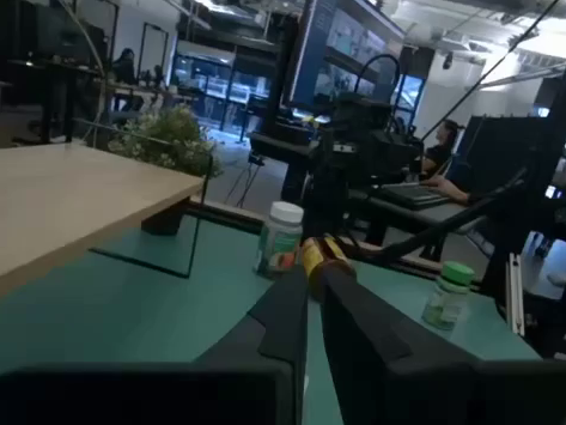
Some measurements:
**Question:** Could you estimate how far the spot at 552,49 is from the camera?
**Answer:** 4.00 meters

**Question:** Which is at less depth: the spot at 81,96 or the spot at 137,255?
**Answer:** the spot at 137,255

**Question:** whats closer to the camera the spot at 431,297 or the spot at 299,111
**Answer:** the spot at 431,297

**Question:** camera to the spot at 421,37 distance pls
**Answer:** 4.34 meters

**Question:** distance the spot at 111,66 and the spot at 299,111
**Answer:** 3.80 meters

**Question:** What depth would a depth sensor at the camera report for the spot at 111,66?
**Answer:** 4.26 meters

